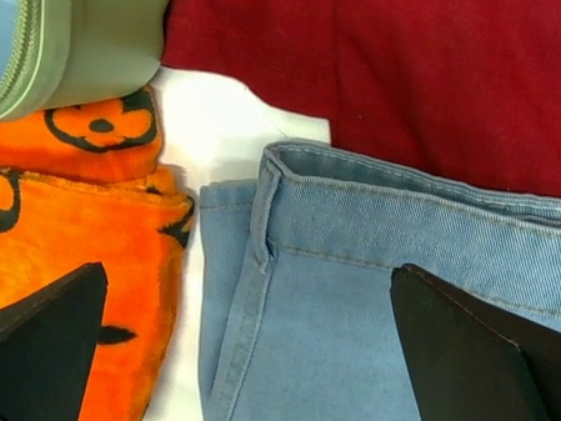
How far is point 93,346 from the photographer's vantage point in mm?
136

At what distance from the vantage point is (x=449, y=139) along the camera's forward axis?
0.221 meters

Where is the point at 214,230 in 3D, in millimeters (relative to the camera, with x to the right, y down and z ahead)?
(-37, 11, 269)

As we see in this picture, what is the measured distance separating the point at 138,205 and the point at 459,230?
0.155m

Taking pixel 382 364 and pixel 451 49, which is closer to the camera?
pixel 451 49

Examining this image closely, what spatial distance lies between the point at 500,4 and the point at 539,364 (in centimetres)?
18.0

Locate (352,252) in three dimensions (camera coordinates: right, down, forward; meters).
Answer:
(0.033, 0.020, 0.229)

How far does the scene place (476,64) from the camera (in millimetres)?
210

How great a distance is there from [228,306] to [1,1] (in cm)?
22.8

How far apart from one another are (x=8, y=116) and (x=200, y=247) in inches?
5.69

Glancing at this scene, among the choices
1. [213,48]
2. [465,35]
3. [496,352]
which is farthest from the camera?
[213,48]

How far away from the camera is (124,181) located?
0.262m

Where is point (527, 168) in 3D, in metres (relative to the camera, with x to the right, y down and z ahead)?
(0.107, -0.018, 0.216)

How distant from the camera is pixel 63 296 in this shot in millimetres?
115

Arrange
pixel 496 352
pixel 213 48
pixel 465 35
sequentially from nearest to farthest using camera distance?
pixel 496 352 < pixel 465 35 < pixel 213 48

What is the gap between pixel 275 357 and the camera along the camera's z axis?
27.3cm

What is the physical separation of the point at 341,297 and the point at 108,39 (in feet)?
0.534

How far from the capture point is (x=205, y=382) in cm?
29.5

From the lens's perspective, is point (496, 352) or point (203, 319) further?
point (203, 319)

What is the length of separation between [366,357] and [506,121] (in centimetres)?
13.5

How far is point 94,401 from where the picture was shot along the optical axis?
272 mm

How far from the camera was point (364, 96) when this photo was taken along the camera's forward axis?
0.770ft

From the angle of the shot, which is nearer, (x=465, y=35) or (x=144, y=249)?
(x=465, y=35)
